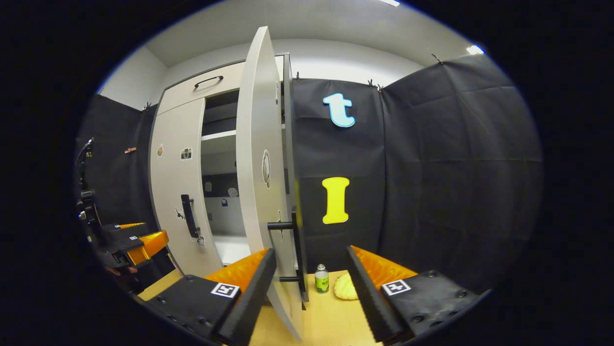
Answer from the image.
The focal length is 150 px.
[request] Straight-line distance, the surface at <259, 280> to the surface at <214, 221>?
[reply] About 0.68 m apart.
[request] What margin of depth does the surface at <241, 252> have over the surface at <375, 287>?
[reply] It's 0.37 m deeper.
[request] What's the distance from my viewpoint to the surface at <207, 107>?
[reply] The depth is 0.37 m.
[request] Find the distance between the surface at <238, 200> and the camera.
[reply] About 0.59 m.
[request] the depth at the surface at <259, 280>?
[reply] It's roughly 0.07 m from the lens.
